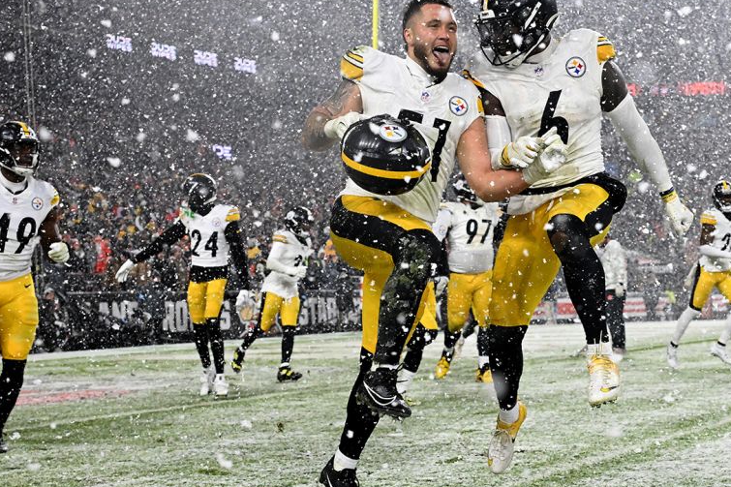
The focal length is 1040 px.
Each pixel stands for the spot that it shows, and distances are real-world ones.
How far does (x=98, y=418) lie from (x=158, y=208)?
55.4 feet

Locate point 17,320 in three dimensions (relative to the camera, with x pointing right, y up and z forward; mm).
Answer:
(-2348, -527, 7149)

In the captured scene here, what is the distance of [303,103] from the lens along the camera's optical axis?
30.3 metres

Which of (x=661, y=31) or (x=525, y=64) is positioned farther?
(x=661, y=31)

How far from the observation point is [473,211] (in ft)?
36.0

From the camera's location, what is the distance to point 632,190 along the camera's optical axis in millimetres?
40419

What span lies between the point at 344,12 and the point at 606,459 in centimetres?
2577

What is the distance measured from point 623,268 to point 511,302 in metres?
10.3

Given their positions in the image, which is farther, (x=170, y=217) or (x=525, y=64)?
(x=170, y=217)

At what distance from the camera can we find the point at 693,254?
3127cm

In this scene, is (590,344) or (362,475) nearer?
(590,344)

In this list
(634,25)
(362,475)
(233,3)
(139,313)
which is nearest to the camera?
(362,475)

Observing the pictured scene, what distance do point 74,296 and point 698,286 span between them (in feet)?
33.8

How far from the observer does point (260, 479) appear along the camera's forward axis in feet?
17.7

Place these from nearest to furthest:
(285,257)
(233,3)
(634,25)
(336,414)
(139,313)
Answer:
(336,414)
(285,257)
(139,313)
(233,3)
(634,25)

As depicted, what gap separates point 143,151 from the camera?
26841 mm

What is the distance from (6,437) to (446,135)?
4.55m

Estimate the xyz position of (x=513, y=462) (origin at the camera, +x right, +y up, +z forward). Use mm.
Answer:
(822, -1215, 5695)

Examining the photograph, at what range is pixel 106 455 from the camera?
646 centimetres

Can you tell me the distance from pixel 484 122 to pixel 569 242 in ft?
2.13

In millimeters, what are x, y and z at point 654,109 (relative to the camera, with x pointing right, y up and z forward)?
(10885, 5045, 38884)

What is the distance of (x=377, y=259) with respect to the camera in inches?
174

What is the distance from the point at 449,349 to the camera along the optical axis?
11445 millimetres
